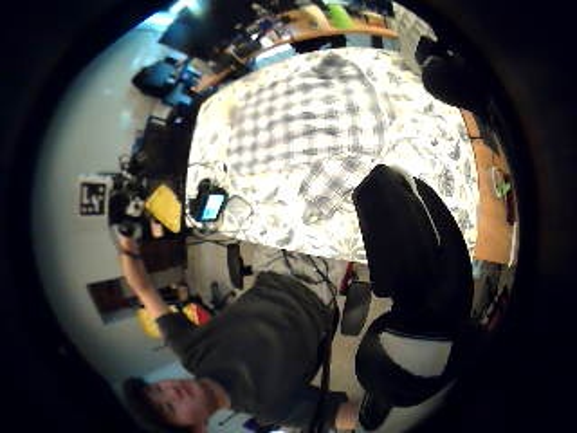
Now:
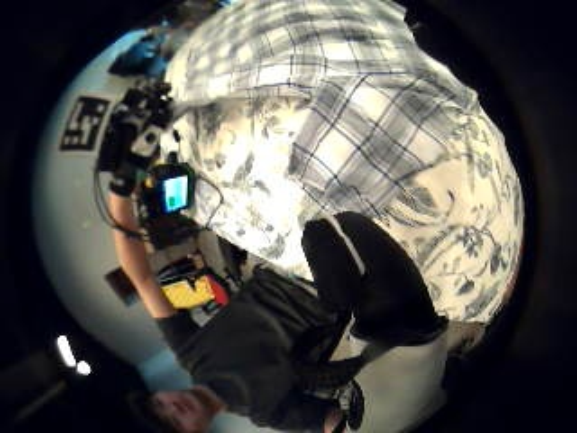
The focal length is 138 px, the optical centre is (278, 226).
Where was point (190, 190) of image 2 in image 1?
[222, 207]
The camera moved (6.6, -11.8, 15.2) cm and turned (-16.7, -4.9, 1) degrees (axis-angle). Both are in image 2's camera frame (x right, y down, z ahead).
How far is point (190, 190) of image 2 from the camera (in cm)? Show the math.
In image 1: (222, 207)
Lens distortion: too large to triangulate
Depth by eye ~ 32.8 cm
